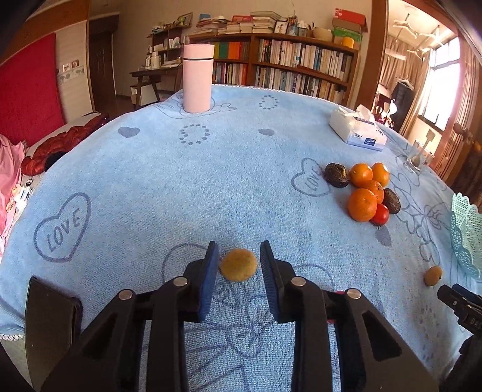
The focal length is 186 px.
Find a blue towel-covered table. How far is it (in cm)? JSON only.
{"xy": [150, 181], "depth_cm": 18.9}
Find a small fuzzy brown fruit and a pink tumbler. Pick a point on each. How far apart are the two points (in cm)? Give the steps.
Small fuzzy brown fruit: pixel (239, 264), depth ≈ 12.9 cm
Pink tumbler: pixel (198, 80), depth ≈ 32.0 cm
Offset across the image ≈ 30.5 cm
Depth offset = 32.0 − 12.9 = 19.1 cm
Total distance = √(offset across the image² + depth offset²) = √(30.5² + 19.1²) = 36.0 cm
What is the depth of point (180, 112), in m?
0.355
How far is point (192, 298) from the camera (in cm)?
6.7
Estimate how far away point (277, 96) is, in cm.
43.3
